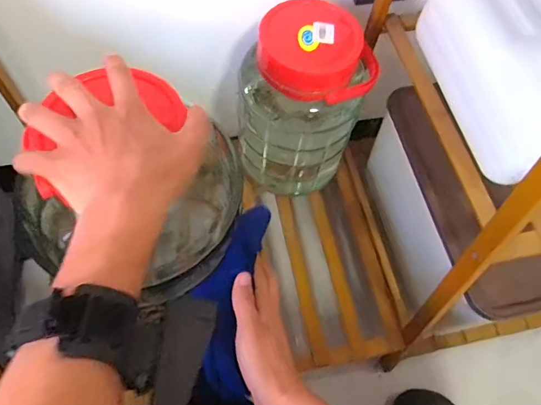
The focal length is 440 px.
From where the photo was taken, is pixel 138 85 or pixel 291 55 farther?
pixel 291 55

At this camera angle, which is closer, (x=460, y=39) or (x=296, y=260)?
(x=460, y=39)

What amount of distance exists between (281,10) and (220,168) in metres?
0.211

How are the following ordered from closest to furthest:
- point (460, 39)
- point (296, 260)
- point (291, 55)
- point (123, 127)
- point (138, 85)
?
1. point (123, 127)
2. point (138, 85)
3. point (460, 39)
4. point (291, 55)
5. point (296, 260)

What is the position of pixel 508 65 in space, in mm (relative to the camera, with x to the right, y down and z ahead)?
(222, -130, 402)

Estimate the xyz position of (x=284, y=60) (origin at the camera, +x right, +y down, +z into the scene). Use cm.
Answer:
(1.6, -16.4, 48.9)

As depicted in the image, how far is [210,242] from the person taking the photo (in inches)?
17.85

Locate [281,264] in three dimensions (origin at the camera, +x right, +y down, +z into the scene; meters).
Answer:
(0.019, 0.108, 0.799)

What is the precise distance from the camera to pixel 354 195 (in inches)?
28.97

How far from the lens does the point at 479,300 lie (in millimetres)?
525

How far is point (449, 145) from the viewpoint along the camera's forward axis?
0.477m

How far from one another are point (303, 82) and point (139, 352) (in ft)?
1.184

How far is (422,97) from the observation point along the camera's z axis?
50.8 cm

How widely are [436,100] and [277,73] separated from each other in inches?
7.31

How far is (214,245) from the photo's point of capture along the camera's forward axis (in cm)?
45.6

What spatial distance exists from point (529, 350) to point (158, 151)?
78.0 centimetres

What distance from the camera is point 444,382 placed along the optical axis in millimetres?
788

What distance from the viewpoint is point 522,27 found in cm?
40.0

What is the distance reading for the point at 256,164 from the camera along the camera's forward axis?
0.663 m

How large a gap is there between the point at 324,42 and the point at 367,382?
59.8cm

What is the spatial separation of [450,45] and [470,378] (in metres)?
0.593

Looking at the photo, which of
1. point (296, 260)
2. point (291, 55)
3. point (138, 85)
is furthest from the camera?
point (296, 260)

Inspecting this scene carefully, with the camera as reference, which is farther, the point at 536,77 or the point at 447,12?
the point at 447,12
